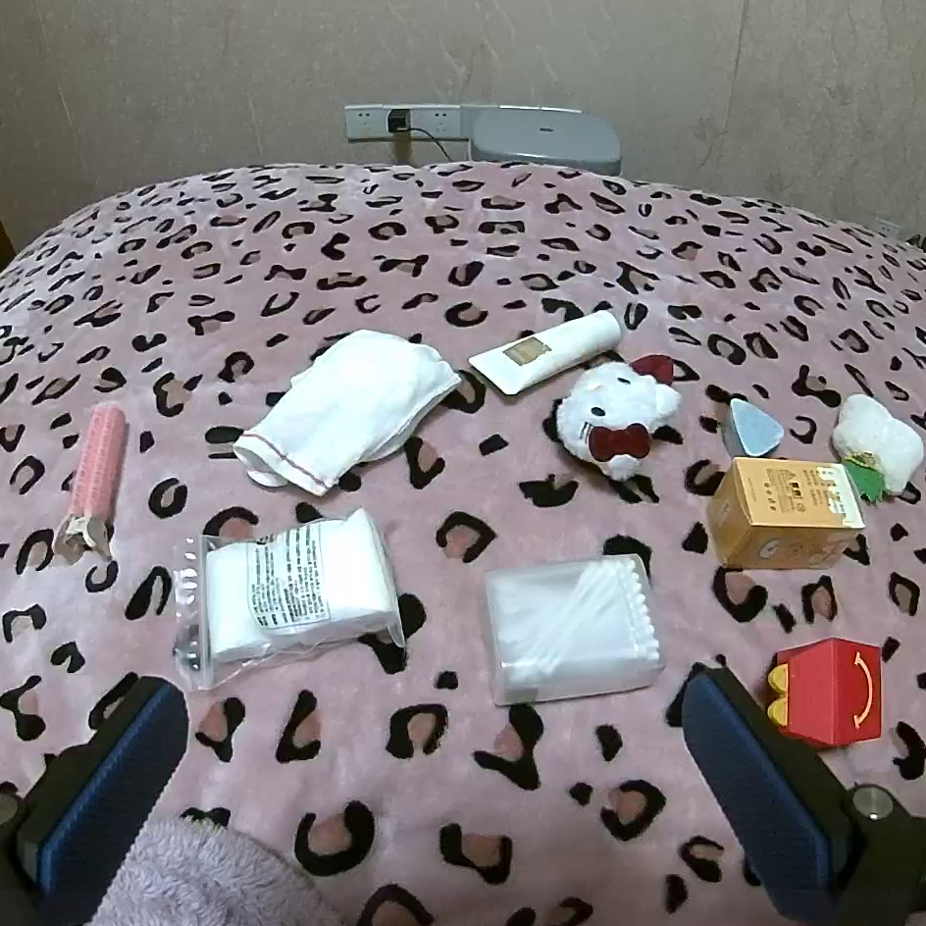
Question: To grasp the cotton swab box @ (573,625), what opening width is needed, in centimetres?
Answer: 7.5 cm.

Question: Which is the more distant of the orange carton and the white cloth?
Answer: The white cloth.

Question: Say which is nearer to the lens: the bagged white pack or the pink roll.
Answer: The bagged white pack.

Question: Estimate the distance between the camera and the pink leopard-print blanket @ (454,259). Give it in centimetres.
Answer: 48.6 cm.

Question: I want the one farther from the camera, the red Happy Meal box @ (831,692) or the Hello Kitty plush.
Answer: The Hello Kitty plush.

